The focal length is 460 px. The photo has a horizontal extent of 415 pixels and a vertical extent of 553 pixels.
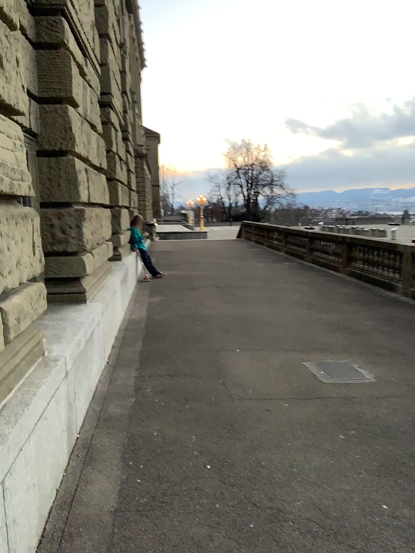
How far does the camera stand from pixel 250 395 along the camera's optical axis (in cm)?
426

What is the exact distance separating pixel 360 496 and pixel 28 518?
189 centimetres

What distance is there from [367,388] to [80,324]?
9.20ft

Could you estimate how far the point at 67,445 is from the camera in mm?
2914

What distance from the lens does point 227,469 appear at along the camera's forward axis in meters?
3.06

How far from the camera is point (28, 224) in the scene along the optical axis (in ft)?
8.87

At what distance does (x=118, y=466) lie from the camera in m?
3.06

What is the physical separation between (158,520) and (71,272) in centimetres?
281

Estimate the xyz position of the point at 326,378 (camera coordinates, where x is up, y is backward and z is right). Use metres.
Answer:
(-1.10, -4.72, 1.23)

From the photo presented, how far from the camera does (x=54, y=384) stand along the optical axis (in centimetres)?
269

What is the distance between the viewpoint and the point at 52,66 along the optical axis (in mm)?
4590

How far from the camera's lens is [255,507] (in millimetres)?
2672

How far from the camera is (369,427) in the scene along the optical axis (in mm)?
3688

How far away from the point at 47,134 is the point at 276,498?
12.4ft

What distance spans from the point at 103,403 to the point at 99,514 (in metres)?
1.45

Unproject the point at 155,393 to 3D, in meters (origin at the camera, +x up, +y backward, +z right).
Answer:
(-1.13, -4.25, -0.47)

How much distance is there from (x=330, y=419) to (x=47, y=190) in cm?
338

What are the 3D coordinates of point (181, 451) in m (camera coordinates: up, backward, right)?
(-1.28, -3.26, -0.18)
